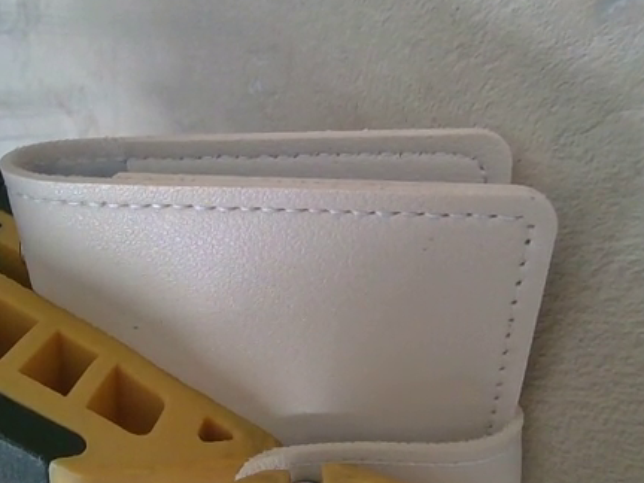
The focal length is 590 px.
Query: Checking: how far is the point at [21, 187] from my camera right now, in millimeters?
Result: Around 84 millimeters.
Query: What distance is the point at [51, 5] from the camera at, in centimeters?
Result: It's 26.1 centimeters away.
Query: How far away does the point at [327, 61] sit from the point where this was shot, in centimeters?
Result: It's 11.9 centimeters away.
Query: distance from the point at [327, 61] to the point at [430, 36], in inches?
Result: It's about 1.1 inches.
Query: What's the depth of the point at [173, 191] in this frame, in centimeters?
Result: Close to 7.8 centimeters.
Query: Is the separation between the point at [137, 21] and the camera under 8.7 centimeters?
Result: no
